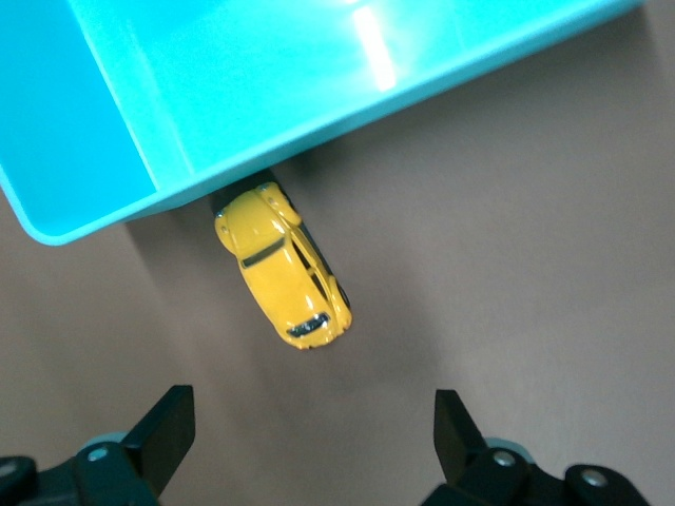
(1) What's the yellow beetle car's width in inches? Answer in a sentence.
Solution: The span of the yellow beetle car from edge to edge is 1.9 in.
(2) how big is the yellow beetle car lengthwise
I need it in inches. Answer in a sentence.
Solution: Measured along its longest side, the yellow beetle car is about 4.1 in.
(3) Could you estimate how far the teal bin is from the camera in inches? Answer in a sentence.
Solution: The teal bin appears at a camera distance of 9.9 in.
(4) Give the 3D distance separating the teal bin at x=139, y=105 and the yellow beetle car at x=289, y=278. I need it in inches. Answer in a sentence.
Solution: As the crow flies, the teal bin at x=139, y=105 to the yellow beetle car at x=289, y=278 is 5.7 in.
